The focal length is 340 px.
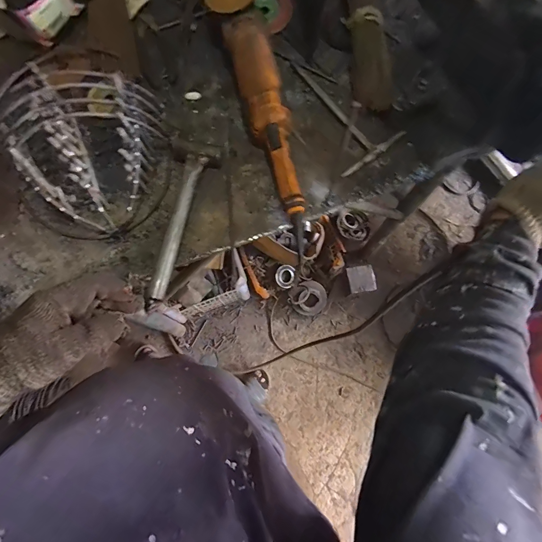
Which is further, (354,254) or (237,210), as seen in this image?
(354,254)

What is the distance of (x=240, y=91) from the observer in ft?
1.687

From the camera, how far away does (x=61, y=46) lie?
569 millimetres

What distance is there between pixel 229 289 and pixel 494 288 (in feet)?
3.171

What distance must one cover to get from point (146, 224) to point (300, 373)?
3.179ft

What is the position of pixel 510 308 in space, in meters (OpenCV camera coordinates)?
(0.221, 0.034, 0.314)

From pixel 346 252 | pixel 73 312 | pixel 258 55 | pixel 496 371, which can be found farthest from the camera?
pixel 346 252

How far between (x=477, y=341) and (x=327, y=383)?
3.468 feet

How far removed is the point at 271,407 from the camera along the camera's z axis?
125.9 cm

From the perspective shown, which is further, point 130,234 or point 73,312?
point 130,234

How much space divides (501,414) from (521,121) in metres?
0.367

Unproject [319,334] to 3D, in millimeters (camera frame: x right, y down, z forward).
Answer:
(188, 245, 1319)

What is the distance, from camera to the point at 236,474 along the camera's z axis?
0.998 feet

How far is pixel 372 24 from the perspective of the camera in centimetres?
53.5

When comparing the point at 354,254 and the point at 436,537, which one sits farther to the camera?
the point at 354,254

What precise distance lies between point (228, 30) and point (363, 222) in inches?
37.86

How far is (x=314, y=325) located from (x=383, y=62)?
972 mm

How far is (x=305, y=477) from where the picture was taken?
120.2 cm

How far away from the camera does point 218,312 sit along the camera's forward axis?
4.406 feet

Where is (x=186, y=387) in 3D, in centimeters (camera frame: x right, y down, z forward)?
(-8.9, 12.3, 35.9)

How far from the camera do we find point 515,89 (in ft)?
1.363

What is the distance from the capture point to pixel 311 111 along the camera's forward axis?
552mm

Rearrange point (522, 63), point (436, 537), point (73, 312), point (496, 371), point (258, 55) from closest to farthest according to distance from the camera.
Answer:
point (436, 537), point (496, 371), point (73, 312), point (522, 63), point (258, 55)
